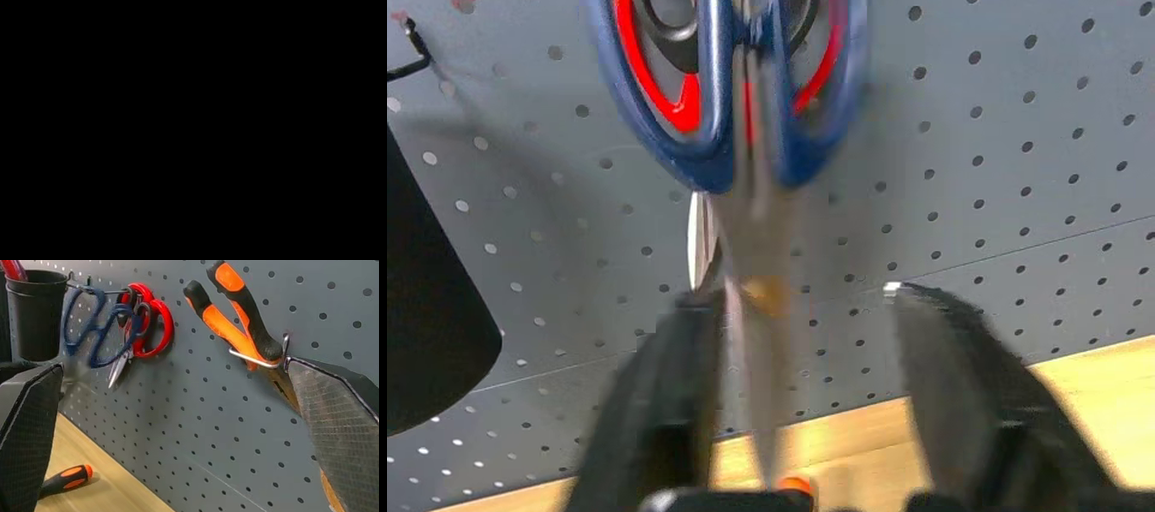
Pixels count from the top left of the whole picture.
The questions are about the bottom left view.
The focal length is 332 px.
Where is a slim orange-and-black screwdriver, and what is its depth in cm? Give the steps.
Position in the image: (65, 480)
Endpoints: (61, 471), (68, 491)
Size in the image = √((68 - 61)² + (491 - 471)²) = 21 px
Physical size ≈ 2.8 cm
Depth = focal length · physical size / size in the image = 332 · 2.8 / 21 = 44.3 cm
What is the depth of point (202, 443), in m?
0.397
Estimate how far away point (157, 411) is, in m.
0.441
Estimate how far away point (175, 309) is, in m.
0.375
